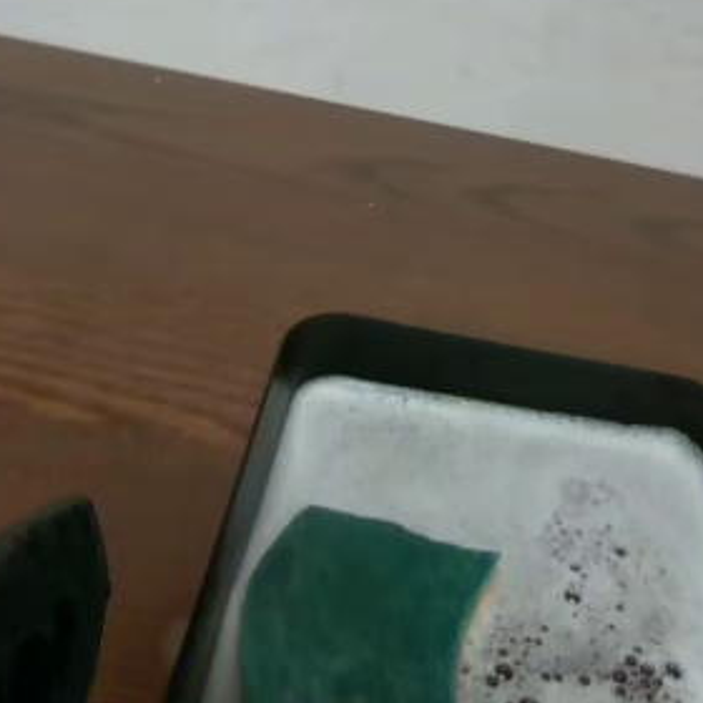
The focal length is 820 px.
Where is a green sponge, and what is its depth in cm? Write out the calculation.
Location: (362, 596)
Opposite edges: (246, 591), (458, 655)
Apparent size = √((458 − 246)² + (655 − 591)²) = 221 px
True size ≈ 6.2 cm
Depth = focal length × true size ÷ apparent size = 820 × 6.2 ÷ 221 = 23.0 cm
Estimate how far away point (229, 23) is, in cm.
55.9
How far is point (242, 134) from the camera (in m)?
0.52
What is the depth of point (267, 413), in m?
0.29
